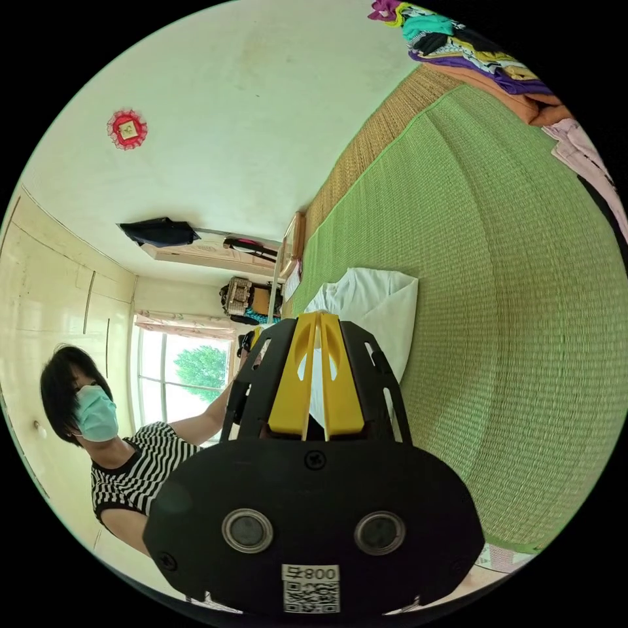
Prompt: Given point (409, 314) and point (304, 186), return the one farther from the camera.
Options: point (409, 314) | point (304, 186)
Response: point (304, 186)

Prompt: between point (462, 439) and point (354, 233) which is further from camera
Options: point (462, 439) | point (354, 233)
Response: point (354, 233)

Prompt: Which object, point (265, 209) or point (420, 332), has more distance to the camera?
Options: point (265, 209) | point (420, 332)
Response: point (265, 209)

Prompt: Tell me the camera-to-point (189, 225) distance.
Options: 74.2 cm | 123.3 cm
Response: 123.3 cm

